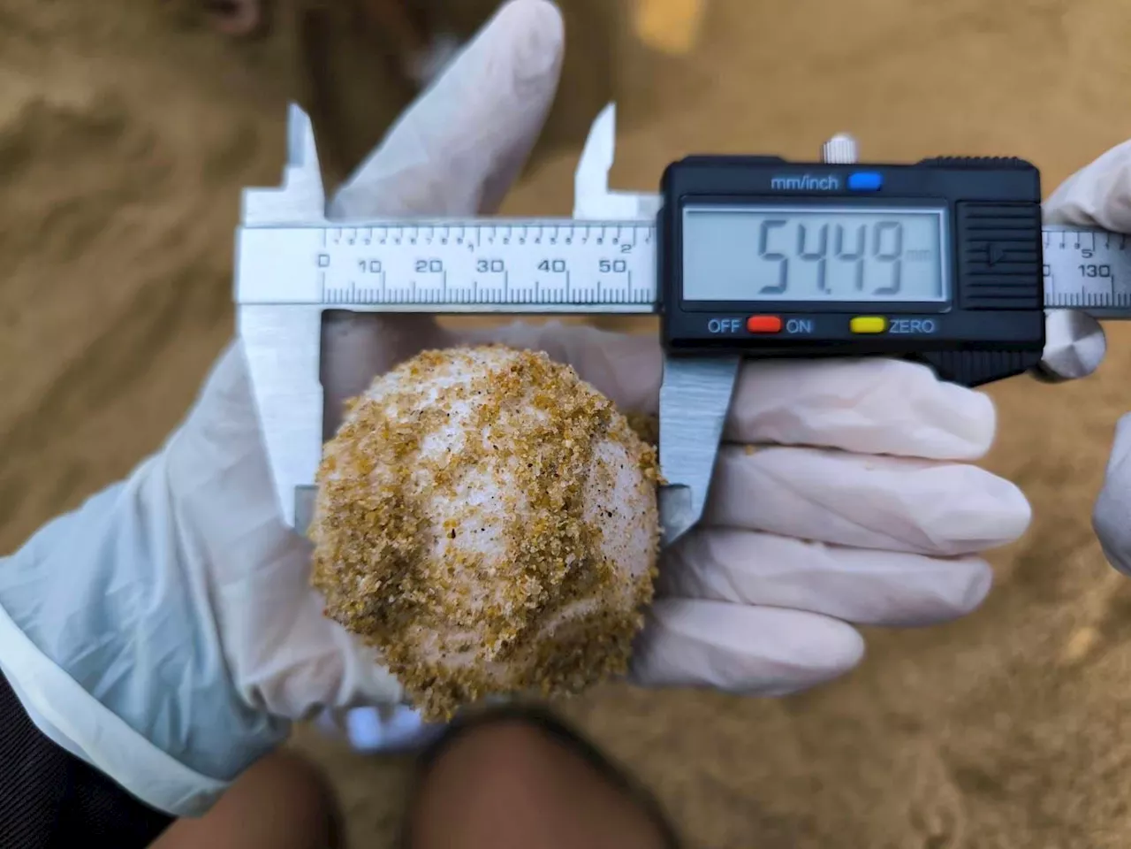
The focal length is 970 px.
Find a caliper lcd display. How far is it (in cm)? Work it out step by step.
Location: (815, 254)
Edges: (685, 251), (945, 256)
Span in pixels = √((945 - 685)² + (256 - 251)²) = 260 px
True span ≈ 4.3 cm
Depth = focal length · true span / span in pixels = 970 · 4.3 / 260 = 16.0 cm
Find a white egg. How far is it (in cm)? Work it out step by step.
Location: (488, 526)
Edges: (406, 363), (569, 690)
Span in pixels = √((569 - 406)² + (690 - 363)²) = 365 px
True span ≈ 5.5 cm
Depth = focal length · true span / span in pixels = 970 · 5.5 / 365 = 14.6 cm
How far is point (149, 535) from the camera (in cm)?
18.7
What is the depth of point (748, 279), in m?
0.160
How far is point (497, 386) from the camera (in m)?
0.147
